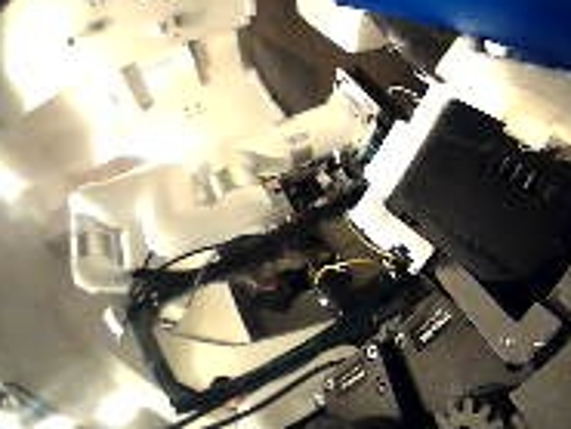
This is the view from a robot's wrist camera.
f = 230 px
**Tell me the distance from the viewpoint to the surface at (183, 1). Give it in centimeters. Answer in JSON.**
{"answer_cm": 193.7}

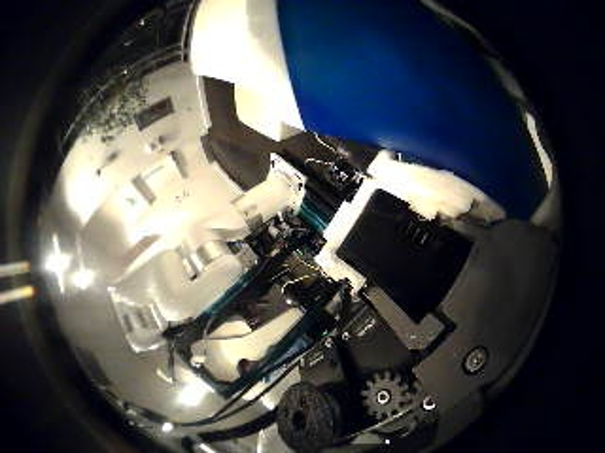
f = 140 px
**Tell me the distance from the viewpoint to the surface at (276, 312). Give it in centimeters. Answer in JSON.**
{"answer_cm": 382.2}

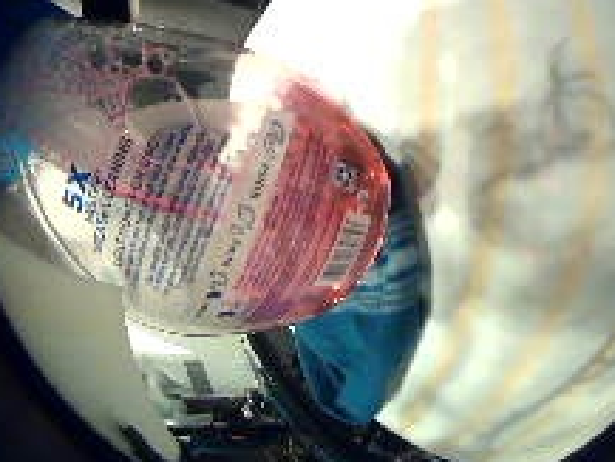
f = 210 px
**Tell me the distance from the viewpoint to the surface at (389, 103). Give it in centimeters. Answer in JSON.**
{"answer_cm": 16.7}

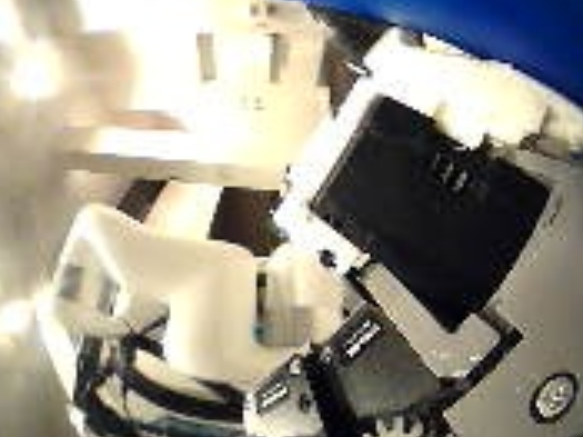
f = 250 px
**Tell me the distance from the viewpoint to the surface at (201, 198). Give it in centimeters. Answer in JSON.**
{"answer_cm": 438.0}

